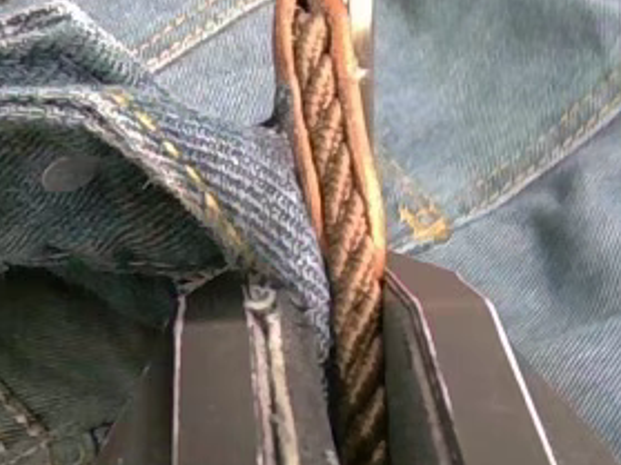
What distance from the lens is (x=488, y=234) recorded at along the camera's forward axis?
0.187m

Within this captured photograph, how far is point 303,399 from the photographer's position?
67 millimetres

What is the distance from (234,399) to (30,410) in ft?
0.269

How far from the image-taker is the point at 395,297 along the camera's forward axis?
0.248 ft

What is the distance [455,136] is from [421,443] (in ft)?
0.500

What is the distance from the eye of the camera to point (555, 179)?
0.198 metres

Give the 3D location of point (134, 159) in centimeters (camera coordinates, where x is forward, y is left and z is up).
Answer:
(7.9, 1.6, 0.7)

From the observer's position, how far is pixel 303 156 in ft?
0.269

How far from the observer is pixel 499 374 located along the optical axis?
0.067 m

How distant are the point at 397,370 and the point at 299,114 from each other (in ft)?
0.089

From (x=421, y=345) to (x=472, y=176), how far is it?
135 millimetres

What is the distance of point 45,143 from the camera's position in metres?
0.084

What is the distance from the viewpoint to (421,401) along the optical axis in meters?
0.065

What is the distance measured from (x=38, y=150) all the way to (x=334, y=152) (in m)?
0.028

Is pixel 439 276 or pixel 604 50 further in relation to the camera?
pixel 604 50

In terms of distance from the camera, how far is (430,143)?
0.686ft

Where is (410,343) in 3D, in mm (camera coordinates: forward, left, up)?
(70, -8, -9)

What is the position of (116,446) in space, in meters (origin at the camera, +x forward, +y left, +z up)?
(0.062, 0.014, -0.016)
